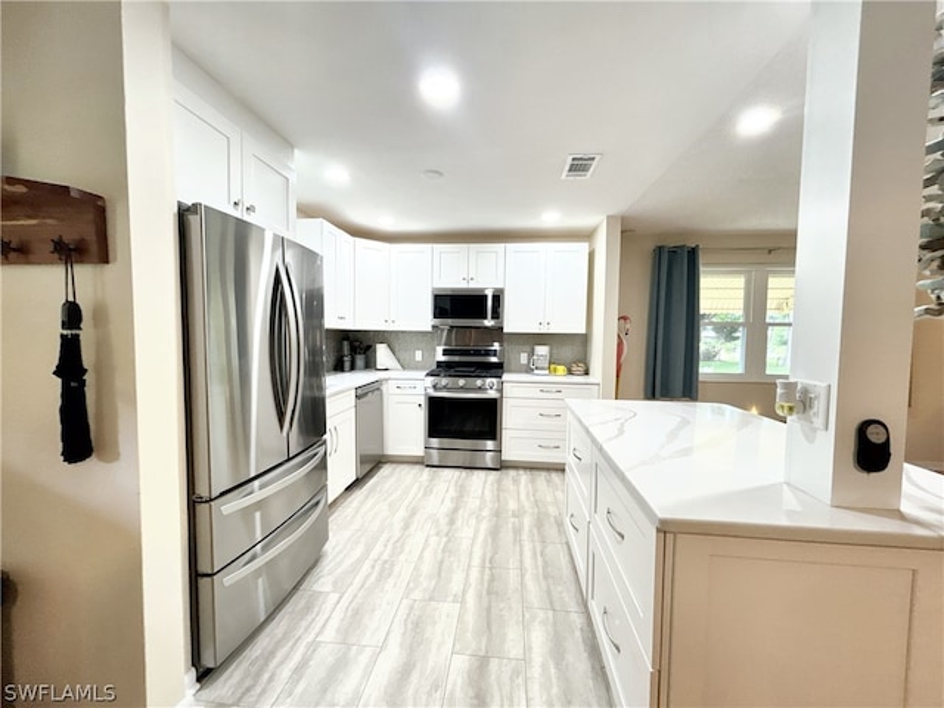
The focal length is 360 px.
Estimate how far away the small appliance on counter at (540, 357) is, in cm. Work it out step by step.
Edge pixels: (541, 344), (540, 373)
Actual size ≈ 32.2 cm
Size in pixels = √((541 - 540)² + (373 - 344)²) = 29 px
Depth = focal length × actual size / size in pixels = 360 × 32.2 / 29 = 399.7 cm
